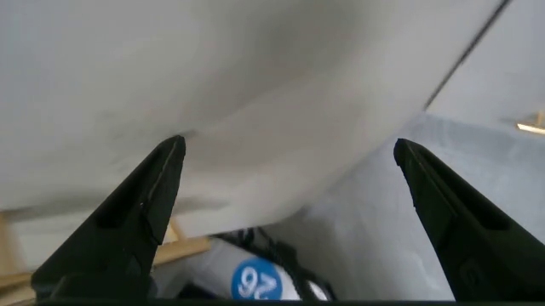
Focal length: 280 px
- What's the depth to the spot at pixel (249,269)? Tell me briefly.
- Measured from the camera, the spot at pixel (249,269) is 20.8 in away.
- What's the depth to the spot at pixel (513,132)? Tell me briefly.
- Measured from the camera, the spot at pixel (513,132) is 22.1 in away.
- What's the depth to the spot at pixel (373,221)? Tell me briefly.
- Measured from the camera, the spot at pixel (373,221) is 26.5 in away.
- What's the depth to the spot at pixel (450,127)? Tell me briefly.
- Measured from the camera, the spot at pixel (450,127) is 24.5 in away.
